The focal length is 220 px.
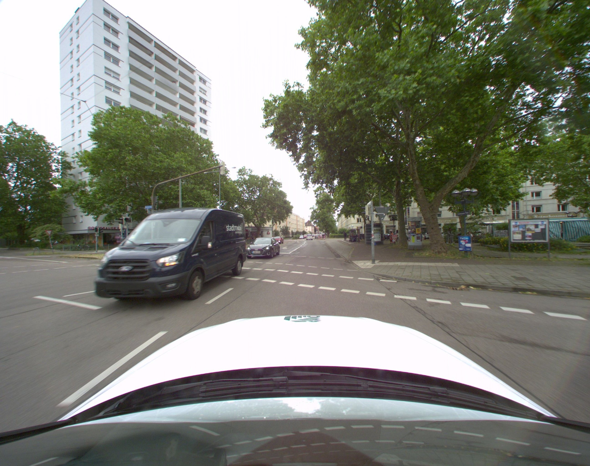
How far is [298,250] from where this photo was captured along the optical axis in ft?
78.8

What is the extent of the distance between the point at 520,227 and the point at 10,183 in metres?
64.2

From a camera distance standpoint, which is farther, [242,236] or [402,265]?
[402,265]

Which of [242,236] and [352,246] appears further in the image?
[352,246]

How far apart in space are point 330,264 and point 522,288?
7670 millimetres

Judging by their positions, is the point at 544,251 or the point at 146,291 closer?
the point at 146,291

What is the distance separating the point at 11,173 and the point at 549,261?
66.0m

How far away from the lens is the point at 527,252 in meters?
13.2

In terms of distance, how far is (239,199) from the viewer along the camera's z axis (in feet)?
182

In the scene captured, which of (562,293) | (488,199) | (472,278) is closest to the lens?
(562,293)

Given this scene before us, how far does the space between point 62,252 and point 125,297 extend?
3952 cm

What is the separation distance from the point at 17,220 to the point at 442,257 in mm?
60355

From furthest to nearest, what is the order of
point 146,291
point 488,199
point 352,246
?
point 352,246
point 488,199
point 146,291

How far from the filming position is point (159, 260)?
472 cm

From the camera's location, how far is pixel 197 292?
5.41m

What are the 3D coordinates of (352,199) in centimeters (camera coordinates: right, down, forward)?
(751, -449, 3098)

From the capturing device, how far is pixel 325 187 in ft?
80.1

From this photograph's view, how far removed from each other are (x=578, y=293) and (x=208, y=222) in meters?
9.82

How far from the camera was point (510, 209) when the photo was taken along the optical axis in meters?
49.5

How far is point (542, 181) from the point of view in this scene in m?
38.5

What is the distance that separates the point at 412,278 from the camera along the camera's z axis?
7.64m

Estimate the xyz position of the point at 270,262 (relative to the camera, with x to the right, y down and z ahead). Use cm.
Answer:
(-167, 180, 1312)

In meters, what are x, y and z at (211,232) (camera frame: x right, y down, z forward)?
(-2.77, 0.02, 6.94)
